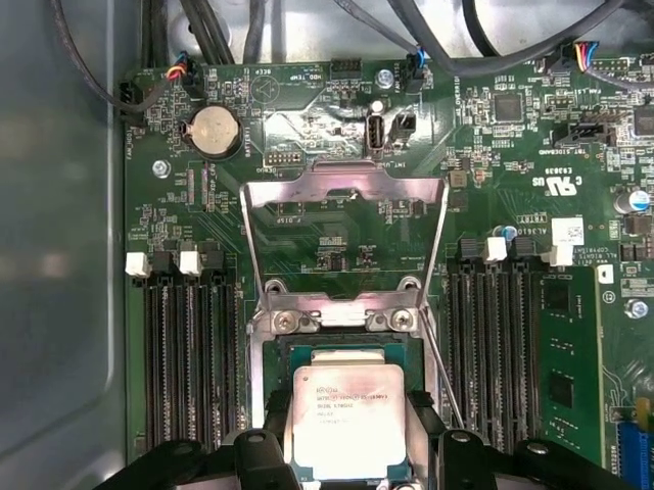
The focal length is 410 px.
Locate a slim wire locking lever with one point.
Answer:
(441, 373)

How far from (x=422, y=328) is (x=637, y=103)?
131 mm

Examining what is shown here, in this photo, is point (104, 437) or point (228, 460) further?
point (104, 437)

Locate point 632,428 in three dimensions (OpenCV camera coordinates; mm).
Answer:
(120, 70, 157)

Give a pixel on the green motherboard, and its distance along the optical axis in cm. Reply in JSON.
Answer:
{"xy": [337, 123], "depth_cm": 16.9}

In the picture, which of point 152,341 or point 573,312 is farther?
point 152,341

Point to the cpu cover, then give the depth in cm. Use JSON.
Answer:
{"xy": [347, 188], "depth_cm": 16.8}

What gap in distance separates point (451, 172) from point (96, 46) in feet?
0.486

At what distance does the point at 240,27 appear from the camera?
7.41 inches

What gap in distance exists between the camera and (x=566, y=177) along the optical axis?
0.548ft

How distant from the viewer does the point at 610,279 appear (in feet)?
0.543

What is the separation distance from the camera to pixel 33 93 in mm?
121

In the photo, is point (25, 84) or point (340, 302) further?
point (340, 302)

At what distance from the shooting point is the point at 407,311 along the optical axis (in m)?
0.163

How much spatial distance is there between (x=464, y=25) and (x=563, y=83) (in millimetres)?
51

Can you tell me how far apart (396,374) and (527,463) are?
0.058 m

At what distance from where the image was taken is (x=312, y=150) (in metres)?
0.169

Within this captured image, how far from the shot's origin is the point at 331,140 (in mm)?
169

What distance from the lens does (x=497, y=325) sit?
16.2cm

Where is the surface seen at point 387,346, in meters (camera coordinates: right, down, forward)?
(0.025, 0.038, 0.159)
